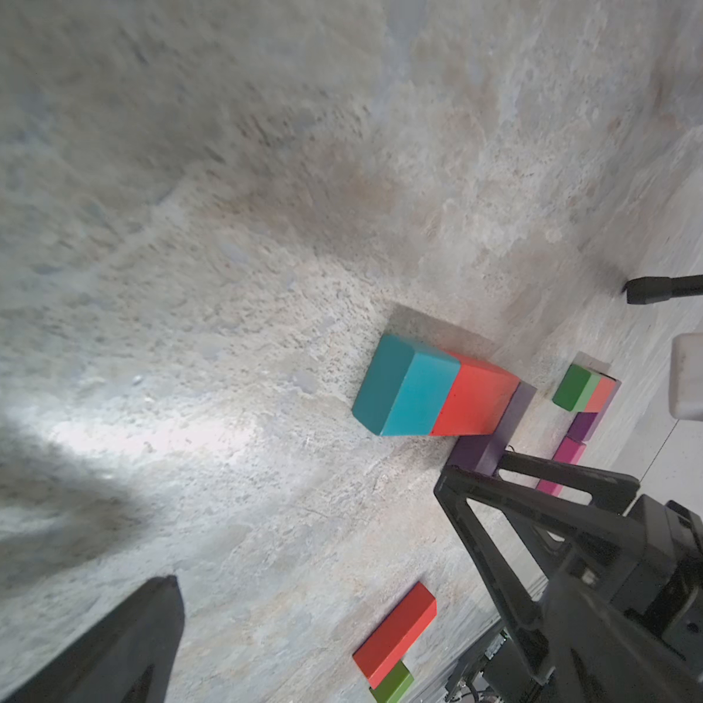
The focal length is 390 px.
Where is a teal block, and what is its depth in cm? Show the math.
Location: (409, 376)
Opposite edges: (385, 435), (424, 344)
Size in the image = sqrt((424 - 385)^2 + (435 - 344)^2) = 99 px
Physical size ≈ 3.0 cm
Depth = focal length * physical size / size in the image = 390 * 3.0 / 99 = 11.8 cm
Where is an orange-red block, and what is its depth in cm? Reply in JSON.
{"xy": [394, 635], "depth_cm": 23.8}
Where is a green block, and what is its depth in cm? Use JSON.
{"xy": [577, 386], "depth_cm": 27.3}
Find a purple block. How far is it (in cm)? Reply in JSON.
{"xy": [476, 452], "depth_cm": 19.3}
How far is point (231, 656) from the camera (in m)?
0.148
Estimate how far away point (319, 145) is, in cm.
8.7
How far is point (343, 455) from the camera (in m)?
0.142
